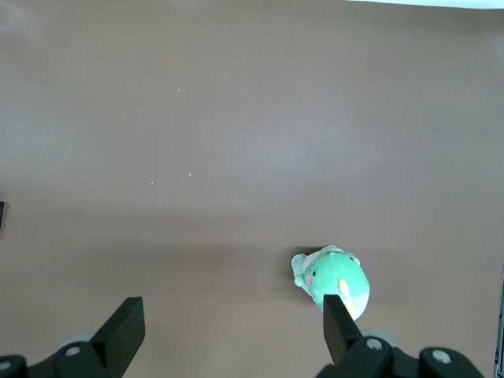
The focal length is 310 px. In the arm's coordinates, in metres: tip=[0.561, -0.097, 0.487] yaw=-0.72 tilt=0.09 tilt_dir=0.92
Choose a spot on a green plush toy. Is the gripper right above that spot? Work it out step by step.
Green plush toy: pixel (331, 279)
Where the gripper would land: (248, 212)
Gap right in the picture ≈ 0.135 m
Gap up in the picture ≈ -0.093 m
Picture right, in the arm's axes = (cos(yaw), sin(yaw)) = (cos(-0.72), sin(-0.72)) = (0.752, -0.659)
Picture up, in the arm's axes = (-sin(yaw), cos(yaw)) = (0.659, 0.752)
Move = gap right × picture right + gap up × picture up = 0.135 × (0.752, -0.659) + (-0.093) × (0.659, 0.752) = (0.040, -0.159) m
Target = tip + move = (0.561, -0.097) + (0.040, -0.159) = (0.601, -0.256) m
Length of the move = √(0.040² + (-0.159)²) = 0.164 m
Lined up (within 0.02 m)? 0.164 ≥ 0.02, so no
